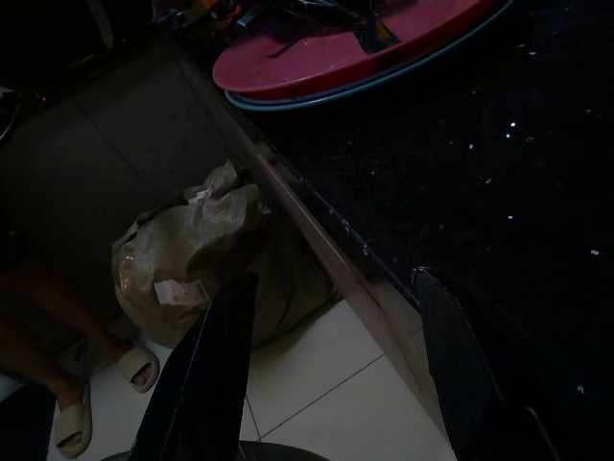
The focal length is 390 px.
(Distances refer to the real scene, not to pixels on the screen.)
Now find how far the spot at pixel (136,376) is from the spot at pixel (368,244). No need to be exact. Reply in plain English.

The spot at pixel (368,244) and the spot at pixel (136,376) are 50 inches apart.

Depth check: is the spot at pixel (136,376) in front of the spot at pixel (554,123) from the camera's point of view? (yes/no)

No

What is the distance between the camera and the spot at pixel (282,267)? No need to be exact. Reply in plain English.

Along the camera's viewing axis, the spot at pixel (282,267) is 41 inches out.

Camera-to-spot at pixel (474,20) range? No need to be exact. Reply in plain English.

From the look of it, the spot at pixel (474,20) is 8 inches from the camera.

Which sits in front relative to the camera, the spot at pixel (454,419) or the spot at pixel (448,202)? Reply in plain English.

Of the spot at pixel (448,202) and the spot at pixel (454,419), the one nearer the lens is the spot at pixel (454,419).

Find the depth of the spot at pixel (368,244). No need to be exact. Reply in plain English.

The photo places the spot at pixel (368,244) at a depth of 6 inches.

